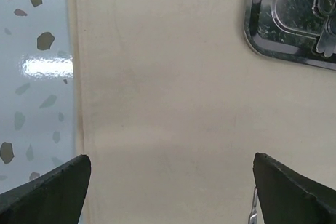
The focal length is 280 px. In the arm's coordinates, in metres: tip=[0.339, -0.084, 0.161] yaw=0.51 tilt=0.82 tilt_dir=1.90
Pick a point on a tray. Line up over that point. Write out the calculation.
Tray: at (263, 21)
Spot straight below the gripper: (150, 129)
Offset right in the image ~ 0.124 m
Offset up in the image ~ 0.116 m
Image right, in the arm's axes = (cos(yaw), sin(yaw)) = (cos(0.51), sin(0.51)) = (0.873, 0.488)
Image up, in the arm's axes = (-sin(yaw), cos(yaw)) = (-0.488, 0.873)
Move = offset right * image right + offset up * image up = 0.124 * (0.873, 0.488) + 0.116 * (-0.488, 0.873) = (0.052, 0.162) m
Target = tip + move = (0.339, -0.084) + (0.052, 0.162) = (0.391, 0.078) m
Distance to move = sqrt(0.052**2 + 0.162**2) = 0.170 m
Already lined up (within 0.02 m)? 0.170 >= 0.02, so no
